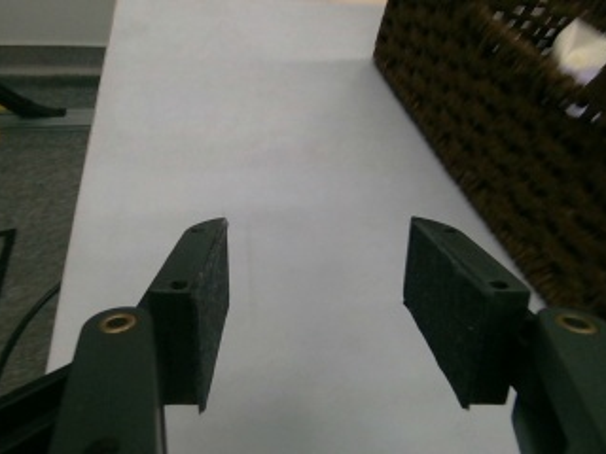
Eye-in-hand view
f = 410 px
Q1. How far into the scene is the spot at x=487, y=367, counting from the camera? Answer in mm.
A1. Around 75 mm

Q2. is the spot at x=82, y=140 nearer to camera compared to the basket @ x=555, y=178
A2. No

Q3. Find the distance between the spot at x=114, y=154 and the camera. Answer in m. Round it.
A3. Around 0.20 m

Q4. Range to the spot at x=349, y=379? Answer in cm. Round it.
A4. Around 14 cm

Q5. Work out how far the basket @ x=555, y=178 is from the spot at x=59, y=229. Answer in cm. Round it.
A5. Around 92 cm

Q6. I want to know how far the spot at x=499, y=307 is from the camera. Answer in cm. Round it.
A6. Around 7 cm

